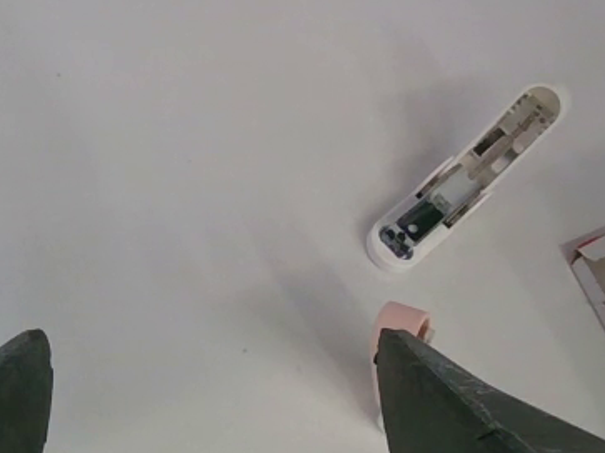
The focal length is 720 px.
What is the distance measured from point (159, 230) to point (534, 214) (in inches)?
7.63

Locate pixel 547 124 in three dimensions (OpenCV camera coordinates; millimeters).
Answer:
(108, -45, 337)

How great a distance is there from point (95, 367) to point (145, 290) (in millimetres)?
40

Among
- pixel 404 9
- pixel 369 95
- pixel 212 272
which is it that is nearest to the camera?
pixel 212 272

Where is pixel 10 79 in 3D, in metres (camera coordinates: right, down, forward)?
(-0.141, -0.071, 0.338)

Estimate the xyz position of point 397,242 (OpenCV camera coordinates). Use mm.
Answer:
(43, 8, 344)

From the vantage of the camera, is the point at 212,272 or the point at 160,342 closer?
the point at 160,342

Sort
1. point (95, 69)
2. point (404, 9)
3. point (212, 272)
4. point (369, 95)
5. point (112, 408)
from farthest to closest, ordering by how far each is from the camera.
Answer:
1. point (404, 9)
2. point (369, 95)
3. point (95, 69)
4. point (212, 272)
5. point (112, 408)

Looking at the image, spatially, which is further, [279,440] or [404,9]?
[404,9]

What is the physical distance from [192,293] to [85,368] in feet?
0.186

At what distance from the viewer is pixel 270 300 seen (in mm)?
322

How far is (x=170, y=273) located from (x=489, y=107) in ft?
0.674

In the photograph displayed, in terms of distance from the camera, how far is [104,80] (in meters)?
0.353

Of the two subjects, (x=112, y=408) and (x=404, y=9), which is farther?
(x=404, y=9)

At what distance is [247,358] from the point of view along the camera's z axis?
0.306m

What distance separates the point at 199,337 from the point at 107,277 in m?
0.048

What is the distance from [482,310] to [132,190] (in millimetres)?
174

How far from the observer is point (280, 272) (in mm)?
330

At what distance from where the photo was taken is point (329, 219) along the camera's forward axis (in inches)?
13.80

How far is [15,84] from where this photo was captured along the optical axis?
1.108 feet

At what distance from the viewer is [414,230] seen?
345mm

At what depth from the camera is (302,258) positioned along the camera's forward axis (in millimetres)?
336

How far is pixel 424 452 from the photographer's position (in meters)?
0.117
